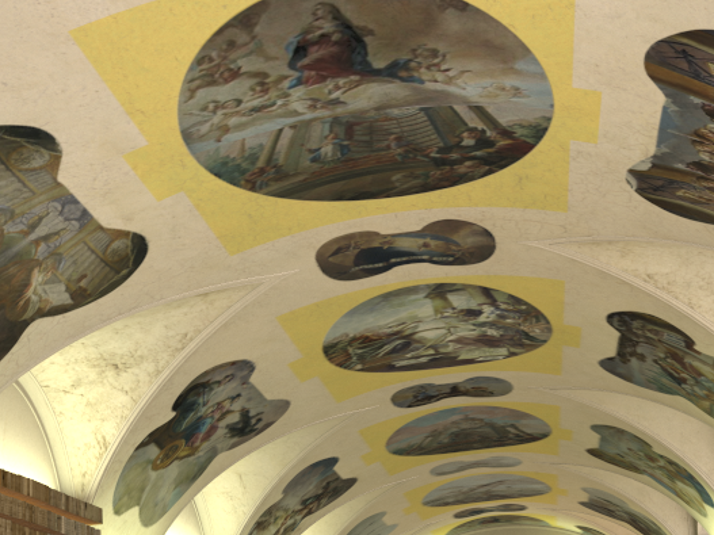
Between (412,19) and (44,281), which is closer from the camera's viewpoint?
(412,19)

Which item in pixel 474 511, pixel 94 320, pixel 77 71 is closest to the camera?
pixel 77 71

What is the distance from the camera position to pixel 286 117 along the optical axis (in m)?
12.5

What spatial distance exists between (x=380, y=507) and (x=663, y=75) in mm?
23092

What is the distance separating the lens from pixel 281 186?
13.9 meters

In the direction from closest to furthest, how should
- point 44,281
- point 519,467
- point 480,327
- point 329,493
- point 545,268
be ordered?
point 44,281
point 545,268
point 480,327
point 329,493
point 519,467

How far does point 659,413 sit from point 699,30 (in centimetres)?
1451

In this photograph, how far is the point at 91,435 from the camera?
17.7 metres

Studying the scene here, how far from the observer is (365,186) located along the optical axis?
563 inches

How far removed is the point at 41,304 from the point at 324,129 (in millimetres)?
3800

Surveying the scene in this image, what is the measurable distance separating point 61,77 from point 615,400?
50.0ft

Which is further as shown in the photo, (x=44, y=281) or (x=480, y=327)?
(x=480, y=327)

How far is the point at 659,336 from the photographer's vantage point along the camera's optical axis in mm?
18061

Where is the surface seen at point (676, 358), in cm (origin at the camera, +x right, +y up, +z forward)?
(504, -143, 1859)

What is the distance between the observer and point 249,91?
1191cm

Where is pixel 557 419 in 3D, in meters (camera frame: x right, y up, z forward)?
(4.31, -3.26, 25.49)

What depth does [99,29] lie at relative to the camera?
410 inches

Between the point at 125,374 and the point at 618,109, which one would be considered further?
the point at 125,374

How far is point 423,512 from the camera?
3591 centimetres

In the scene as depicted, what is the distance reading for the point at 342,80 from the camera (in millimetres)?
11963

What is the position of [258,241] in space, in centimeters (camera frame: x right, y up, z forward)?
(-122, 31, 1512)

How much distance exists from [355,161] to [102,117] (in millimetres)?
3167

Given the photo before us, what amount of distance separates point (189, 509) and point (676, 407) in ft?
32.8
